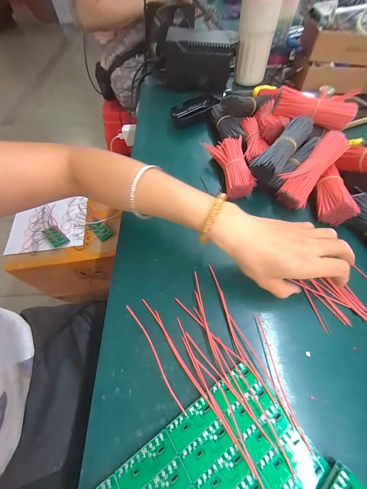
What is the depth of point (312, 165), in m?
0.290
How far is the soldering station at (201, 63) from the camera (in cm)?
49.8
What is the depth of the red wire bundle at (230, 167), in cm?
34.4
